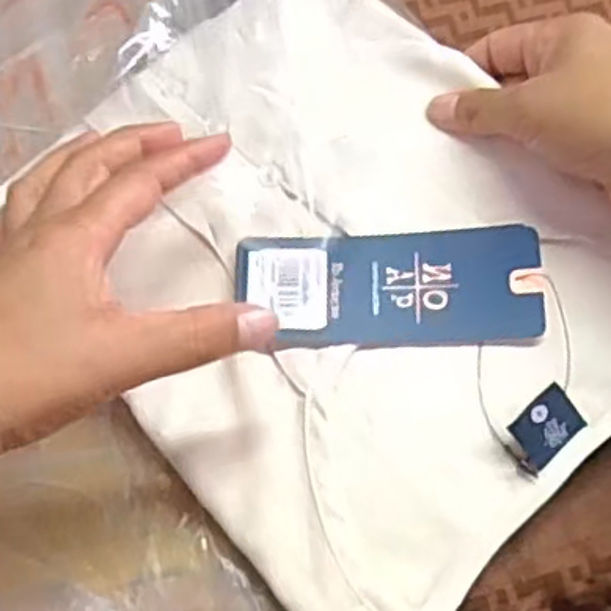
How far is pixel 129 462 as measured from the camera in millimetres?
382

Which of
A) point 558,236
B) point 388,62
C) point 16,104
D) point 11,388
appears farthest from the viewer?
point 16,104

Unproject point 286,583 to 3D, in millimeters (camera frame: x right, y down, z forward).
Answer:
(-7, 101, 331)

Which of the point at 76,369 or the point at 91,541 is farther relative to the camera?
the point at 91,541

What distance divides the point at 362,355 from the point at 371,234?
5.1 cm

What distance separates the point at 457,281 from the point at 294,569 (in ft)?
0.418

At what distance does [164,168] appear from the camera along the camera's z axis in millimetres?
319

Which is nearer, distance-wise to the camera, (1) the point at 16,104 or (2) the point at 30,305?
(2) the point at 30,305

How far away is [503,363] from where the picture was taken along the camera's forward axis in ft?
1.150

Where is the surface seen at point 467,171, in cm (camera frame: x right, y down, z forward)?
(6.8, -5.6, 37.6)

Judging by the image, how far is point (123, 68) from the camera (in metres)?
0.422

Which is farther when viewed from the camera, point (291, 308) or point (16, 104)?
point (16, 104)

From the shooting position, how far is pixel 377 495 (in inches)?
13.49

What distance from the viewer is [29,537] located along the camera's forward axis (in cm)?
36.9

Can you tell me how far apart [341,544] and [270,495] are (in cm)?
3.2

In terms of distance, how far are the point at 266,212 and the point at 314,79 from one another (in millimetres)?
67

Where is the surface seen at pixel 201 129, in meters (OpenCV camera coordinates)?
(-0.047, -0.079, 0.407)

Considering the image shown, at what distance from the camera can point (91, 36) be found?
0.477 m

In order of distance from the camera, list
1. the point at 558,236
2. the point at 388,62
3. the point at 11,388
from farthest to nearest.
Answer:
the point at 388,62 → the point at 558,236 → the point at 11,388

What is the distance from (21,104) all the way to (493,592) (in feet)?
1.071

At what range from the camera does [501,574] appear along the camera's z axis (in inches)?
13.52

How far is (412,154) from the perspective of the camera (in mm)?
385

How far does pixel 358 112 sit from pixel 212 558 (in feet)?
0.645
